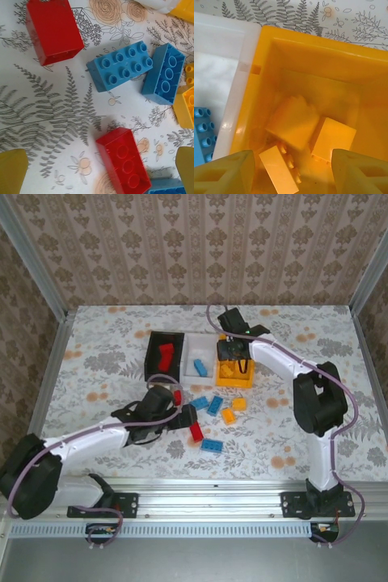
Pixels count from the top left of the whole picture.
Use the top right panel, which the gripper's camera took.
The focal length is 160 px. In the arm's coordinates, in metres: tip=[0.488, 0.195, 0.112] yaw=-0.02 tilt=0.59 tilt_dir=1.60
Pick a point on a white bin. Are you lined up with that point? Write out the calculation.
White bin: pixel (209, 52)
Spot straight below the gripper: (294, 143)
Offset right in the picture ~ -0.102 m
Offset up in the picture ~ 0.105 m
Picture right, in the arm's axes = (cos(yaw), sin(yaw)) = (cos(-0.02), sin(-0.02)) = (1.000, -0.020)
Picture up, in the arm's axes = (-sin(yaw), cos(yaw)) = (0.020, 1.000)
Move = offset right * picture right + offset up * picture up = -0.102 * (1.000, -0.020) + 0.105 * (0.020, 1.000) = (-0.100, 0.107) m
Target = tip + move = (0.488, 0.195) + (-0.100, 0.107) = (0.388, 0.302) m
Length of the move = sqrt((-0.100)**2 + 0.107**2) = 0.146 m
Lined up (within 0.02 m)? 0.146 >= 0.02, so no
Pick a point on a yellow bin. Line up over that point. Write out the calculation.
Yellow bin: pixel (334, 52)
Spot straight below the gripper: (294, 143)
Offset right in the picture ~ 0.032 m
Offset up in the picture ~ 0.071 m
Picture right, in the arm's axes = (cos(yaw), sin(yaw)) = (cos(-0.02), sin(-0.02)) = (1.000, -0.020)
Picture up, in the arm's axes = (-sin(yaw), cos(yaw)) = (0.020, 1.000)
Move = offset right * picture right + offset up * picture up = 0.032 * (1.000, -0.020) + 0.071 * (0.020, 1.000) = (0.033, 0.070) m
Target = tip + move = (0.488, 0.195) + (0.033, 0.070) = (0.521, 0.265) m
Length of the move = sqrt(0.033**2 + 0.070**2) = 0.077 m
Lined up before moving (within 0.02 m)? 0.077 >= 0.02, so no
